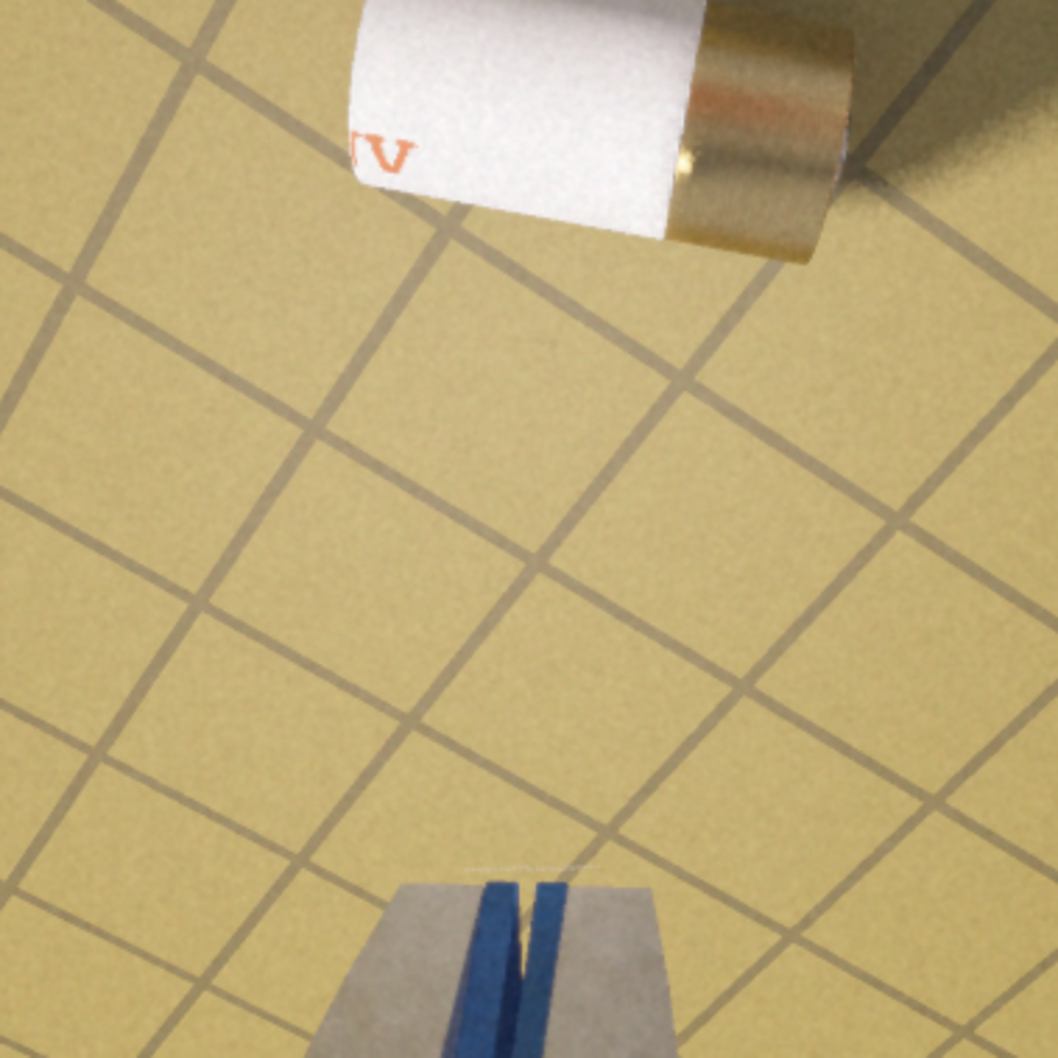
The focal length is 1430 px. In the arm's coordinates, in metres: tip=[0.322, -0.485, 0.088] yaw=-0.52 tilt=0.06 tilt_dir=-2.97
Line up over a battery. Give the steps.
Battery: at (598, 104)
Spot straight below the gripper: (639, 384)
Offset right in the image: about -0.002 m
Offset up in the image: about 0.044 m
Image right, in the arm's axes = (cos(yaw), sin(yaw)) = (cos(-0.52), sin(-0.52)) = (0.868, -0.497)
Image up, in the arm's axes = (-sin(yaw), cos(yaw)) = (0.497, 0.868)
Move = offset right * image right + offset up * image up = -0.002 * (0.868, -0.497) + 0.044 * (0.497, 0.868) = (0.020, 0.039) m
Goal = tip + move = (0.322, -0.485) + (0.020, 0.039) = (0.342, -0.446) m
Length of the move = sqrt(0.020^2 + 0.039^2) = 0.044 m
Lined up before moving (within 0.02 m)? 0.044 >= 0.02, so no
